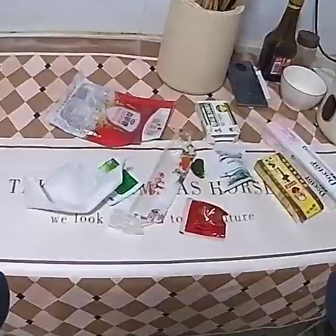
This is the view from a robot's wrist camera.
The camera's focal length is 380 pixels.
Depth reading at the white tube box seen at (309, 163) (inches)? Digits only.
26.9
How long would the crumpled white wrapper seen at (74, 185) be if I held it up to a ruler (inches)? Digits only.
6.2
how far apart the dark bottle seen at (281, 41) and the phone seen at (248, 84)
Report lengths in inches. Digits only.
5.1
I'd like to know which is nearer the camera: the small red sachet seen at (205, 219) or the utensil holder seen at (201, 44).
small red sachet
